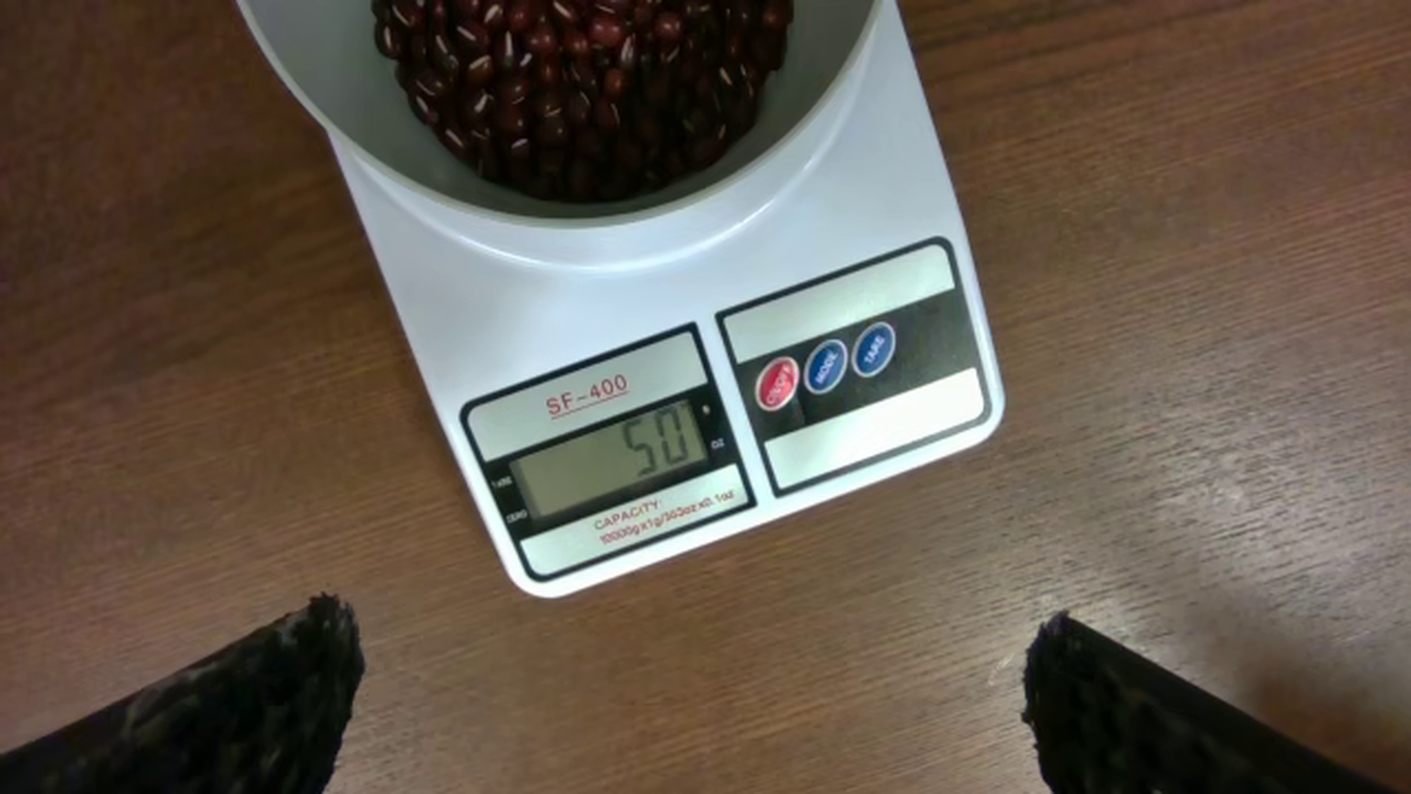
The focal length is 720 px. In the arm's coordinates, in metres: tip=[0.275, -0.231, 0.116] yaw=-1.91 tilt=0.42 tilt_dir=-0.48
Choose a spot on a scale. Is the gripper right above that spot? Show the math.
Scale: pixel (660, 298)
Going straight down, the gripper lands at: (679, 499)
Gap right in the image ≈ -0.006 m
Gap up in the image ≈ 0.056 m
Image right, in the arm's axes = (cos(yaw), sin(yaw)) = (cos(-1.91), sin(-1.91)) = (-0.333, -0.943)
Image up, in the arm's axes = (-sin(yaw), cos(yaw)) = (0.943, -0.333)
Move = gap right × image right + gap up × image up = -0.006 × (-0.333, -0.943) + 0.056 × (0.943, -0.333) = (0.055, -0.013) m
Goal = tip + move = (0.275, -0.231) + (0.055, -0.013) = (0.330, -0.244) m
Distance to move = √(0.055² + (-0.013)²) = 0.057 m
Lined up (within 0.02 m)? 0.057 ≥ 0.02, so no
